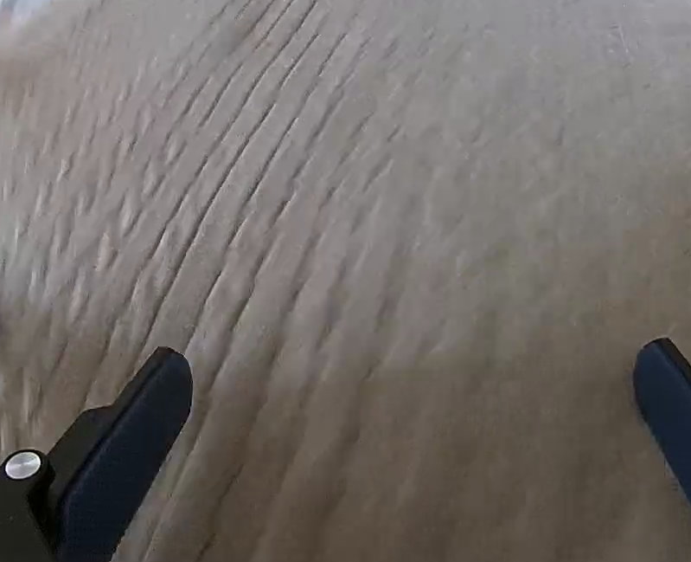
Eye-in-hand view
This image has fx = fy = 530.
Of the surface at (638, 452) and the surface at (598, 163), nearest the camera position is the surface at (638, 452).
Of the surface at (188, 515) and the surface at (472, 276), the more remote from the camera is the surface at (472, 276).
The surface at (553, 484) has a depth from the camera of 0.085 m.
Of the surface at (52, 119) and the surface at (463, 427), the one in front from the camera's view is the surface at (463, 427).
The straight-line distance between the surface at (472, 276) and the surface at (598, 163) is 0.049 m.
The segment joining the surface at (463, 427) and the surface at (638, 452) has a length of 0.033 m.
